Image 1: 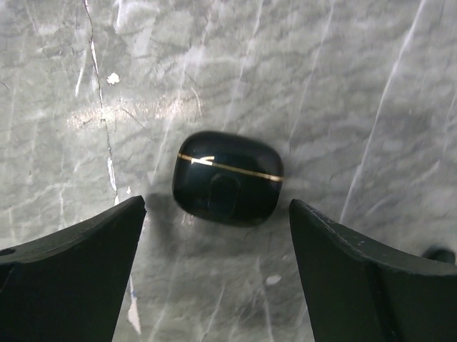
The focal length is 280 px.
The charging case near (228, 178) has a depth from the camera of 13.4 cm.
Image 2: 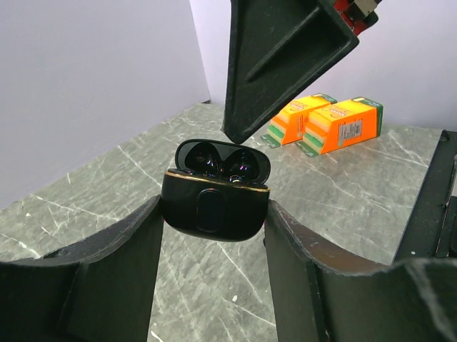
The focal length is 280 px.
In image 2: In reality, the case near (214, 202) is 5.1 cm wide.
